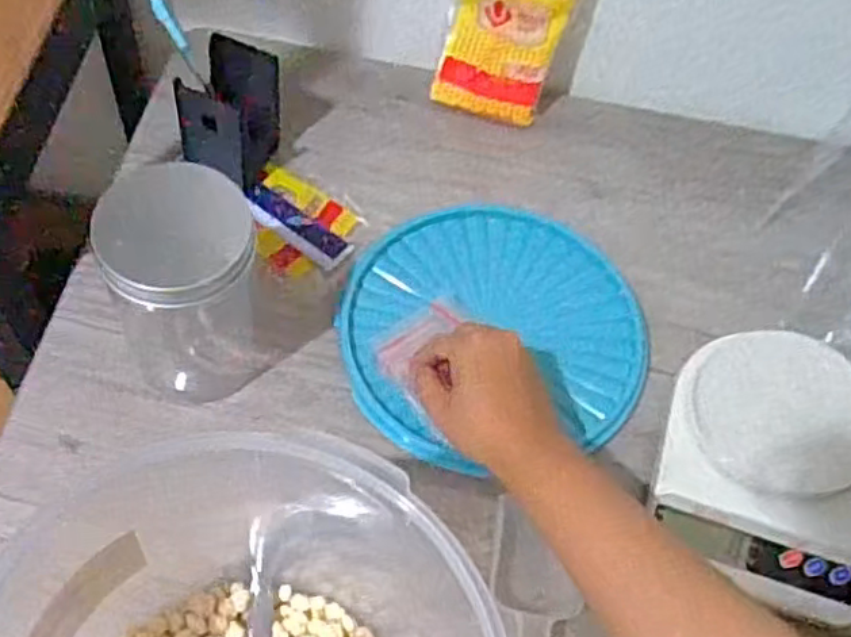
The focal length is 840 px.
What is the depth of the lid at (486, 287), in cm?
58.5
